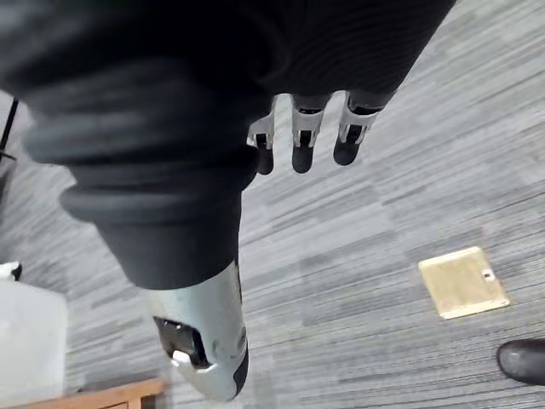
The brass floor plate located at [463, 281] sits 491 mm from the camera.
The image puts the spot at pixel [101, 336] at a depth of 1002 mm.
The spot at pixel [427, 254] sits 535 mm from the camera.
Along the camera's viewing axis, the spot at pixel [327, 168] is 711 mm out.
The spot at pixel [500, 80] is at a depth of 561 mm.
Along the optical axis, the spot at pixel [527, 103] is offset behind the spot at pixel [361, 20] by 473 mm.
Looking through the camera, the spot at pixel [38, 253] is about 1491 mm away.
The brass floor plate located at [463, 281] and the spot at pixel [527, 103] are 396 mm apart.
